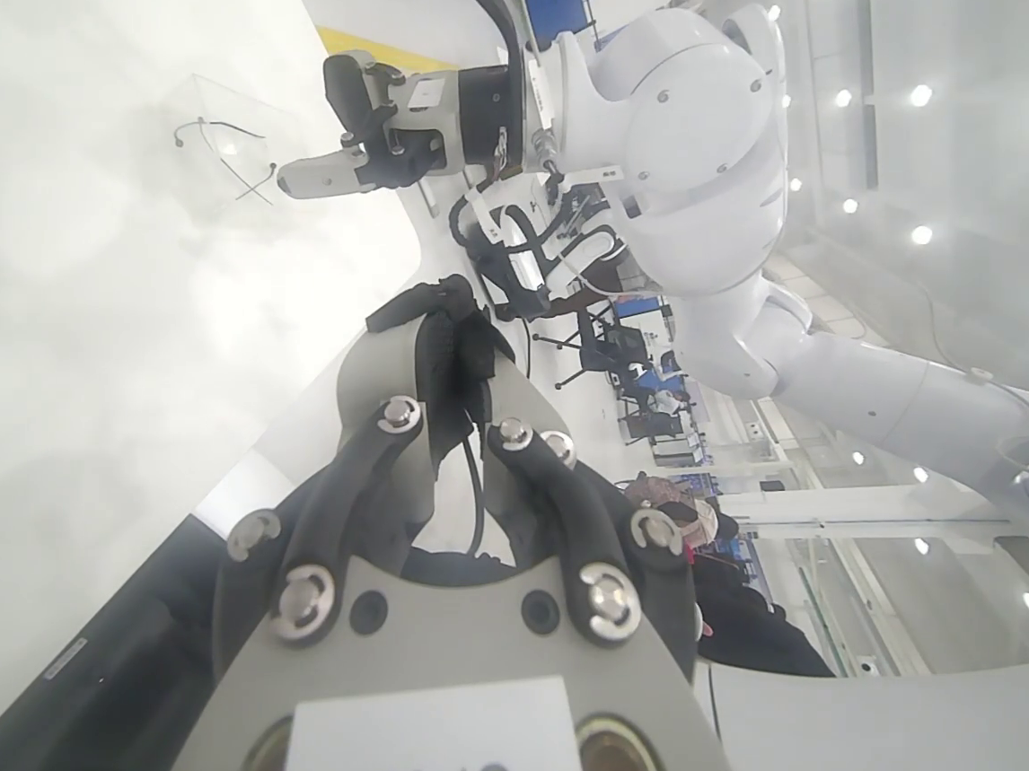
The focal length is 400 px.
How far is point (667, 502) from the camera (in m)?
3.274
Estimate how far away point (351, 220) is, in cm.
46.8
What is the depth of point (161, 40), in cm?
30.5
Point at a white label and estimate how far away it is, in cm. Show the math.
Pixel: (492, 743)
Opposite edges: (292, 740), (575, 740)
Span in pixels = 575 - 292 = 283 px
Actual span ~ 3.3 cm
Distance = focal length * actual span / span in pixels = 400 * 3.3 / 283 = 4.7 cm
